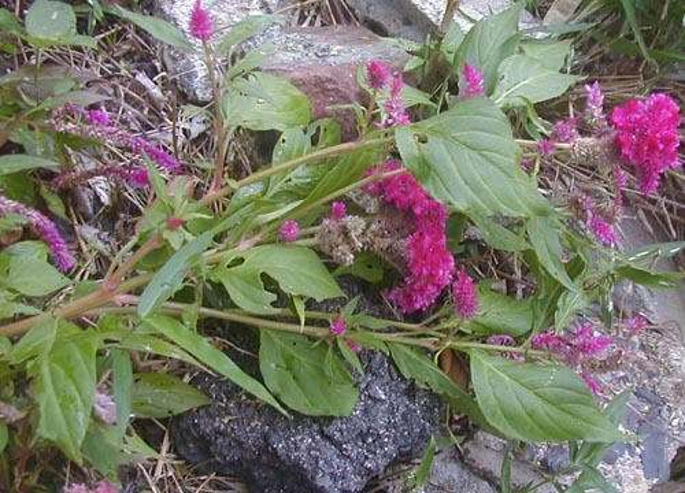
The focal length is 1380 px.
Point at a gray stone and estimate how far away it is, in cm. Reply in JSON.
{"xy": [330, 67], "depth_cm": 120.6}
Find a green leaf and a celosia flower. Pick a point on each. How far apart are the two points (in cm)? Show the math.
Green leaf: at (537, 401), depth ≈ 99.4 cm
Celosia flower: at (114, 137), depth ≈ 98.3 cm
Gap in the image plane ≈ 35.7 cm
Depth gap = 99.4 − 98.3 = 1.1 cm
Straight-line distance = √(gap in the image plane² + depth gap²) = √(35.7² + 1.1²) = 35.7 cm
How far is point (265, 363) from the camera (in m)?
1.026
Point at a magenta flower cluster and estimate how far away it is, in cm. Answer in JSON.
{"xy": [424, 245], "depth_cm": 98.0}
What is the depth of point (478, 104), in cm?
91.5
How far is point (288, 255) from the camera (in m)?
0.999
